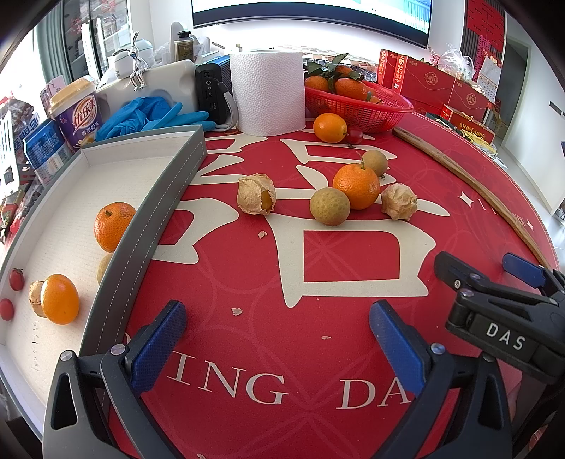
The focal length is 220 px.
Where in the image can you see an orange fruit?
(59, 304)

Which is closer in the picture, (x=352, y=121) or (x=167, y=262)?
(x=167, y=262)

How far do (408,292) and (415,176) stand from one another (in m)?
0.14

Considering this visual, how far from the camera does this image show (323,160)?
19.3 centimetres

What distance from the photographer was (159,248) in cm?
13.6

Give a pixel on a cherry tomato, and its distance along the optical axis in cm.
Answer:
[354, 136], 20.4 cm

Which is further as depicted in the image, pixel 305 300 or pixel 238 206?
pixel 238 206

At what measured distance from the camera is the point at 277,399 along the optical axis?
8.5cm

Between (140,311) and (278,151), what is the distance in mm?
183

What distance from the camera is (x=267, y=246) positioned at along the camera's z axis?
0.447 ft

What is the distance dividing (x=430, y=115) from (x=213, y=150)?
1.35 meters

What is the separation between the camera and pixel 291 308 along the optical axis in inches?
4.45

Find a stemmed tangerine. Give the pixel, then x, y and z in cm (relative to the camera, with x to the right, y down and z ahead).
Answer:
(356,185), at (5.4, -3.8, 13.7)

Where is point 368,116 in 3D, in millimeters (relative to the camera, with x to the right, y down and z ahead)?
(104, -141, 200)

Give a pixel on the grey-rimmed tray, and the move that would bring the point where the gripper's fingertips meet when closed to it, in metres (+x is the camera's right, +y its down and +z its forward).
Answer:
[155,211], offset (-0.080, -0.054, -0.004)

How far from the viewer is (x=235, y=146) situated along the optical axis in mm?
210

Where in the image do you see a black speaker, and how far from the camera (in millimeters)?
(211, 94), 208 millimeters

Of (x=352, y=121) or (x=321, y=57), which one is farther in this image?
(x=321, y=57)

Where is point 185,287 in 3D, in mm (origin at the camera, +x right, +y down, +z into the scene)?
(-55, 28, 119)

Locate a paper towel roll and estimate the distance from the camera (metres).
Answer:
(268, 92), 0.181 metres

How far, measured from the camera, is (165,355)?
0.254 ft

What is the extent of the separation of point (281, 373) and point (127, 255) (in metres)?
0.10

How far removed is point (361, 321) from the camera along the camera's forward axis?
0.352 ft
